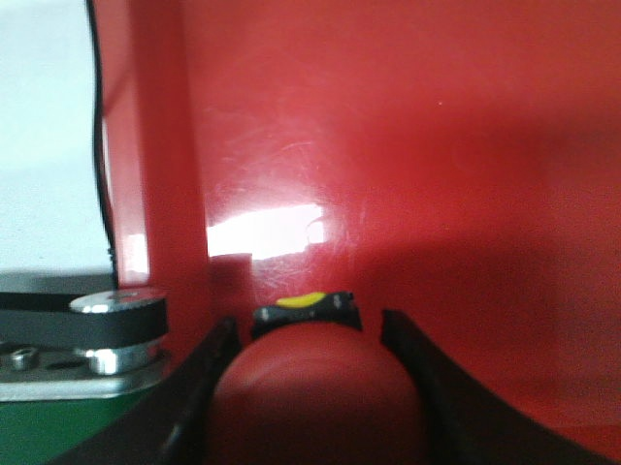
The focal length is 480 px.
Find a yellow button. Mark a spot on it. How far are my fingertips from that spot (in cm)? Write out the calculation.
Where the fingertips would meet: pixel (319, 352), depth ≈ 11.7 cm
Yellow button: pixel (303, 300), depth ≈ 11.4 cm
Forward = object depth − fingertip depth = 11.4 − 11.7 = -0.3 cm
Right of the fingertips ≈ -0.4 cm
Down from the fingertips ≈ -1.3 cm
Total distance = √(forward² + right² + down²) = √((-0.3)² + (-0.4)² + (-1.3)²) = 1.4 cm
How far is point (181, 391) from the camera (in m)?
0.080
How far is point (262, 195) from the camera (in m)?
0.199
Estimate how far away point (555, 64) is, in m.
0.185
